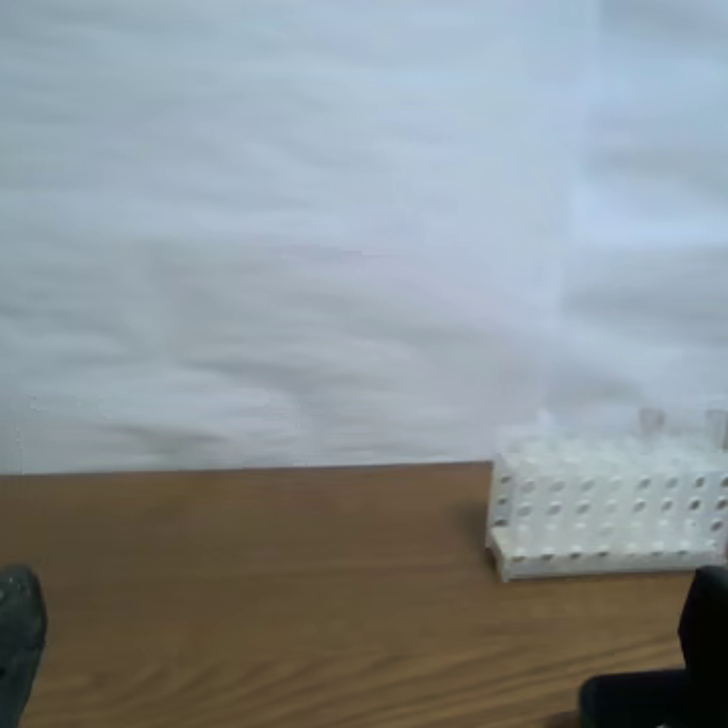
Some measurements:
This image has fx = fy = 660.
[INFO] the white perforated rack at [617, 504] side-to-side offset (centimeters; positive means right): 18.0
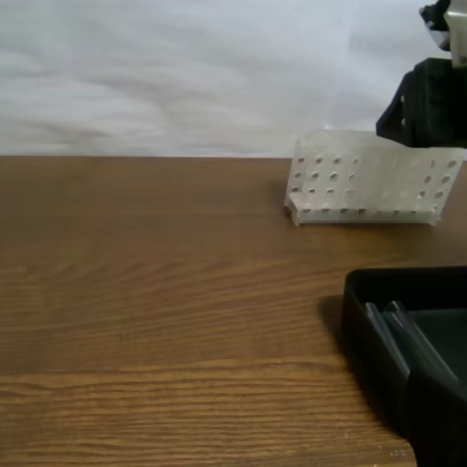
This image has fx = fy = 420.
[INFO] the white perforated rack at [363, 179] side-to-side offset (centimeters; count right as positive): 17.4
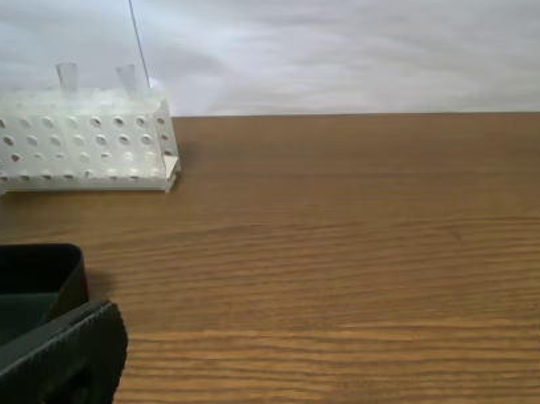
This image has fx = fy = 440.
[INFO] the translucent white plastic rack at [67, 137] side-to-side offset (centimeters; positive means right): -28.0
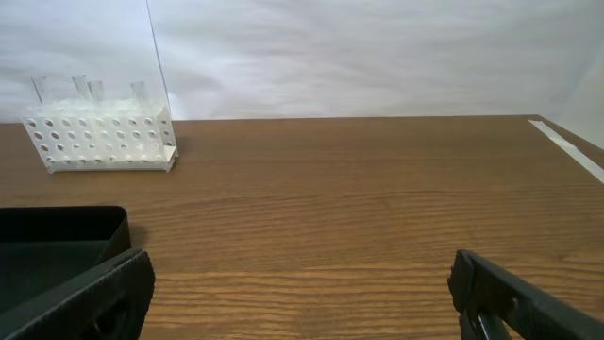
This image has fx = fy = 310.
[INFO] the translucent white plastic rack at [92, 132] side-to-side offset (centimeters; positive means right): -30.4
